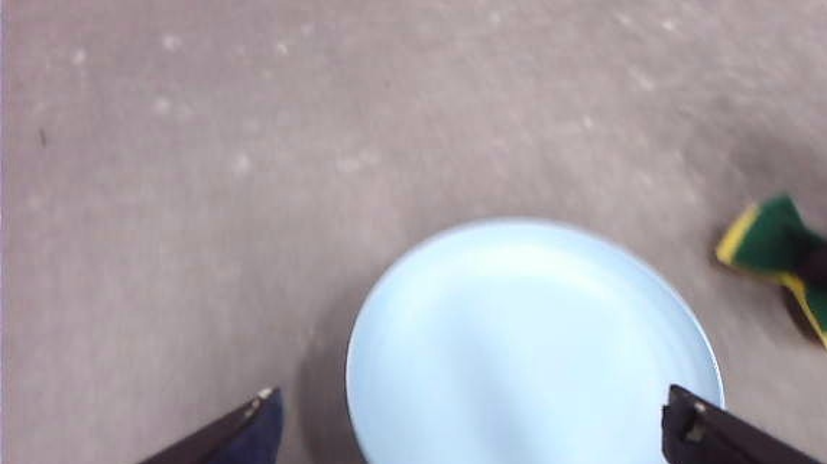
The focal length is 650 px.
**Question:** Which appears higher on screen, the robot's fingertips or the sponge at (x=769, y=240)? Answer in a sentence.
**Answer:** In the image, the sponge at (x=769, y=240) appears higher than the robot's fingertips.

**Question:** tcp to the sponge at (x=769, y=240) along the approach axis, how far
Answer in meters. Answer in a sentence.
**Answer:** To be level with the sponge at (x=769, y=240), the gripper must still advance 0.286 m.

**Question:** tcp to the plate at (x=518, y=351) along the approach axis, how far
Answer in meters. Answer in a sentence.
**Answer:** To be level with the plate at (x=518, y=351), the gripper must still advance 0.225 m.

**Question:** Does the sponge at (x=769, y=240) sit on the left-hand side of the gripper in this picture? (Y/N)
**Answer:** N

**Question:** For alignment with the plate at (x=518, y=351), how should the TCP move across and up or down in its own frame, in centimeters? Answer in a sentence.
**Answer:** The sideways and vertical offset from the gripper's axis to the plate at (x=518, y=351) is 2.6 cm right and 10.1 cm down.

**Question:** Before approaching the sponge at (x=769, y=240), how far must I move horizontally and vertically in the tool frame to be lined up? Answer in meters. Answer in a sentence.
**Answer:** To center the sponge at (x=769, y=240) on the tool axis, the gripper moves 0.188 m right and 0.053 m down.

